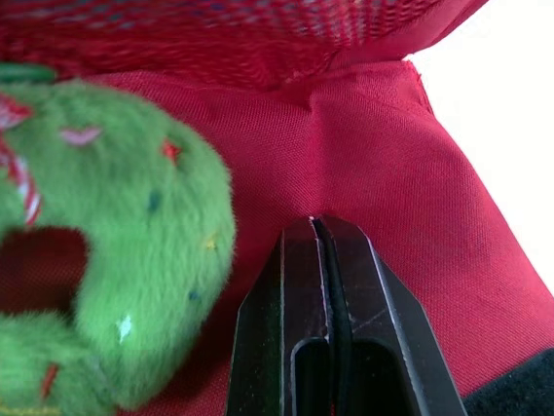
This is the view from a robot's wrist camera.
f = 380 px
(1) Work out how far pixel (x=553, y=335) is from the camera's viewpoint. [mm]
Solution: about 90 mm
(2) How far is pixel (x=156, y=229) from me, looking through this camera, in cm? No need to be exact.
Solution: about 6 cm
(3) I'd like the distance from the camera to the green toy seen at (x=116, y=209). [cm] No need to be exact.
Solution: about 6 cm
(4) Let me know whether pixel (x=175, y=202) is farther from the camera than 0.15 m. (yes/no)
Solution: no
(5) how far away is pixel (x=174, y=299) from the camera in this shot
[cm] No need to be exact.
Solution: about 6 cm
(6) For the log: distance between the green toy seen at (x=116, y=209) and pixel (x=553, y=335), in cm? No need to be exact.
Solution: about 10 cm
